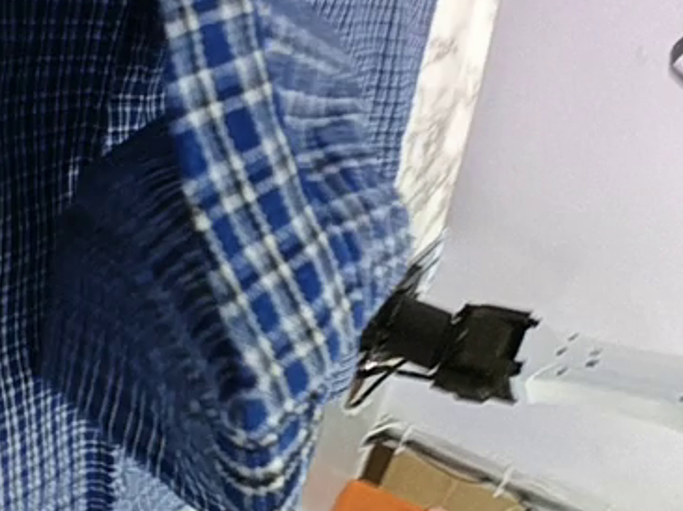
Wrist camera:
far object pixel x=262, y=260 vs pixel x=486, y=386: pixel x=486, y=386
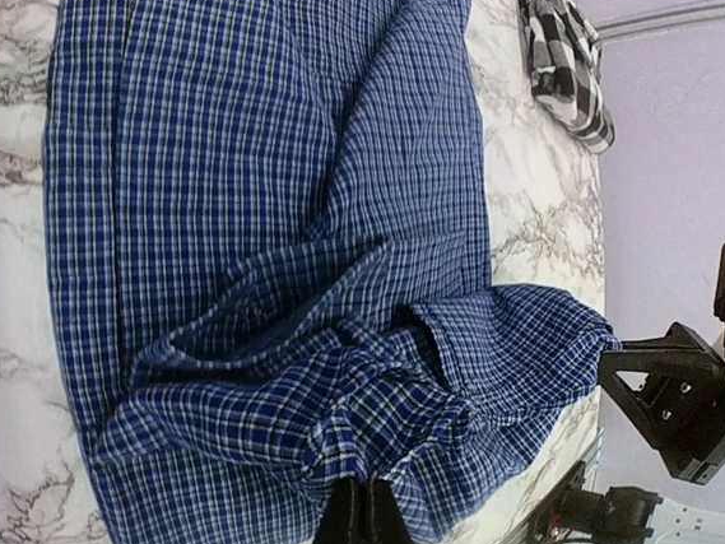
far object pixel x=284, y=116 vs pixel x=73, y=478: pixel x=284, y=116
